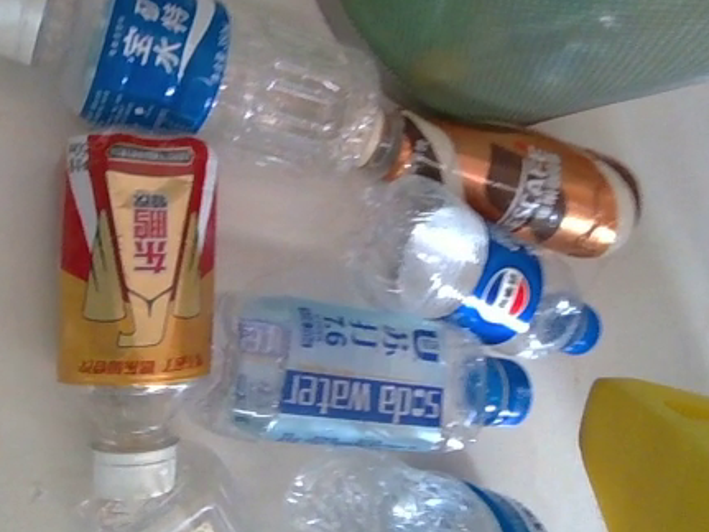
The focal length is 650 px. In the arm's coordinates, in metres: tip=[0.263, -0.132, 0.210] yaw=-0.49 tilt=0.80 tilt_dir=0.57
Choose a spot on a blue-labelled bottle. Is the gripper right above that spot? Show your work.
Blue-labelled bottle: pixel (311, 371)
Going straight down, the gripper lands at: (97, 363)
Error right in the picture ≈ 0.079 m
Error up in the picture ≈ -0.006 m
Picture right, in the arm's axes = (cos(yaw), sin(yaw)) = (cos(-0.49), sin(-0.49)) = (0.882, -0.471)
Picture up, in the arm's axes = (-sin(yaw), cos(yaw)) = (0.471, 0.882)
Move = error right × picture right + error up × picture up = 0.079 × (0.882, -0.471) + (-0.006) × (0.471, 0.882) = (0.067, -0.043) m
Goal = tip + move = (0.263, -0.132) + (0.067, -0.043) = (0.330, -0.175) m
Length of the move = √(0.067² + (-0.043)²) = 0.080 m
Lined up (within 0.02 m)? 0.080 ≥ 0.02, so no
